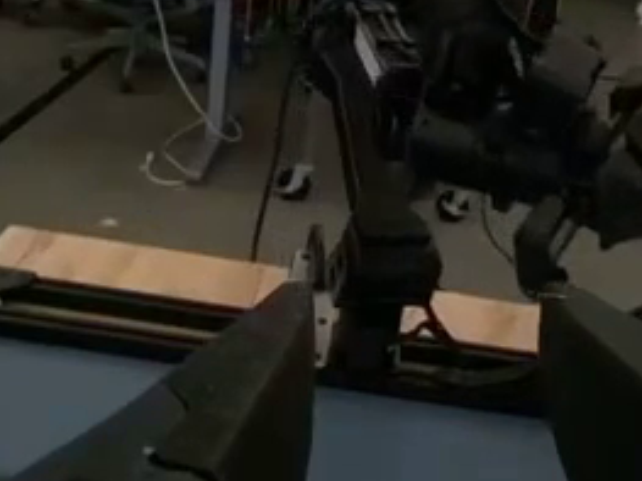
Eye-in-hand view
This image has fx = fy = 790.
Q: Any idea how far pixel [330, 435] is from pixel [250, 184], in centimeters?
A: The distance is about 232.5 cm.
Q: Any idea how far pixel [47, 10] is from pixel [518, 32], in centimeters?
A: The distance is about 453.5 cm.
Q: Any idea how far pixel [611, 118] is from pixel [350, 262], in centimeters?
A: The distance is about 26.6 cm.
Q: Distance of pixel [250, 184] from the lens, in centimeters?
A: Approximately 294.6 cm.
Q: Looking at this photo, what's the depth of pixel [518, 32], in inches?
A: About 18.3 in from the camera.
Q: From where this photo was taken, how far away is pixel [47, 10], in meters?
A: About 4.510 m.
